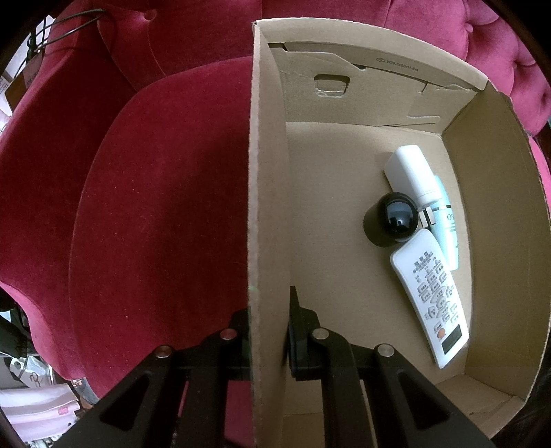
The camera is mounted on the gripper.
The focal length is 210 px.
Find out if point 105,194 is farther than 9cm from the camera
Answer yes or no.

yes

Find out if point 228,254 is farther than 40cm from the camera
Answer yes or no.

no

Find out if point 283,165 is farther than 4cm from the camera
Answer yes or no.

yes

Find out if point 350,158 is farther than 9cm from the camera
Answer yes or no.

yes

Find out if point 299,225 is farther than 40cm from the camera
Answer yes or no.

no

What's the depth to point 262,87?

The camera is 7.6cm from point 262,87.

